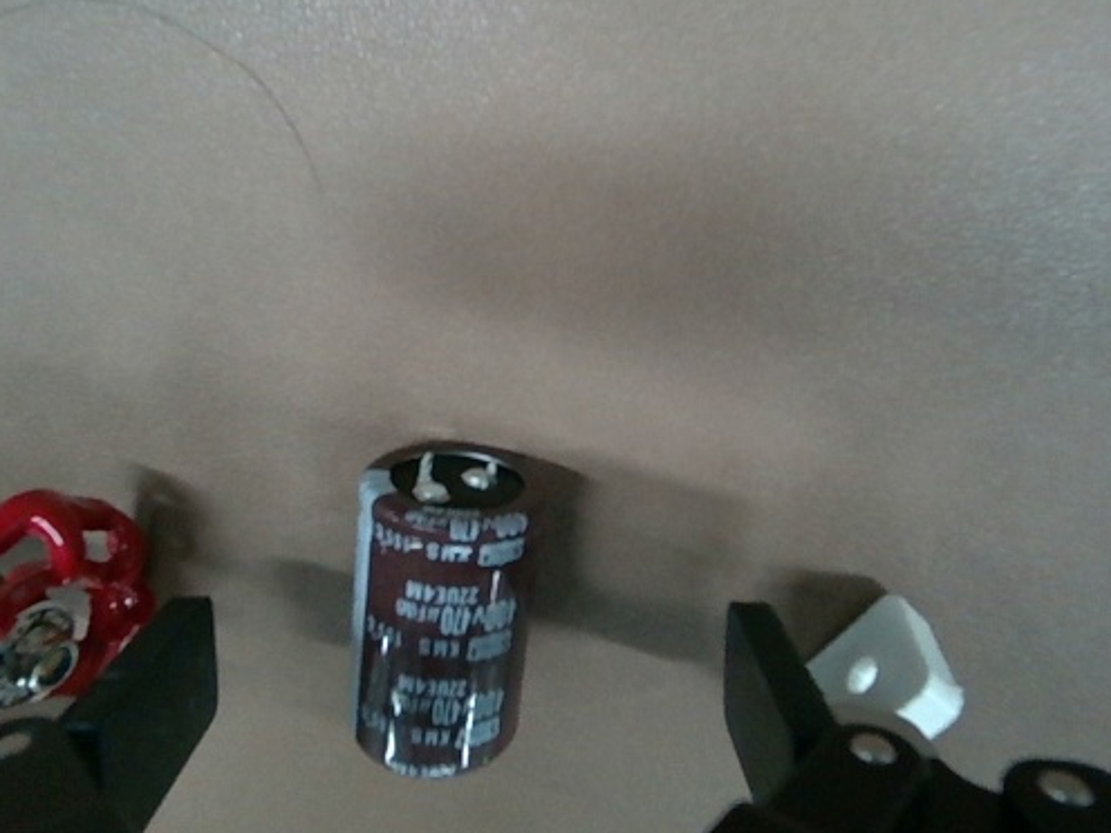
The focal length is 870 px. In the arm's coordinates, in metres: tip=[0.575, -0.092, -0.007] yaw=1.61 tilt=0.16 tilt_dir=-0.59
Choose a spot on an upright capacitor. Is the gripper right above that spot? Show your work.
Upright capacitor: at (442, 603)
Spot straight below the gripper: (470, 648)
Error right in the image ≈ 0.002 m
Error up in the image ≈ 0.027 m
Image right, in the arm's axes = (cos(yaw), sin(yaw)) = (cos(1.61), sin(1.61)) = (-0.039, 0.999)
Image up, in the arm's axes = (-sin(yaw), cos(yaw)) = (-0.999, -0.039)
Move = error right × image right + error up × image up = 0.002 × (-0.039, 0.999) + 0.027 × (-0.999, -0.039) = (-0.027, 0.001) m
Goal = tip + move = (0.575, -0.092) + (-0.027, 0.001) = (0.548, -0.091) m
Distance to move = √((-0.027)² + 0.001²) = 0.027 m
Lined up (within 0.02 m)? 0.027 ≥ 0.02, so no
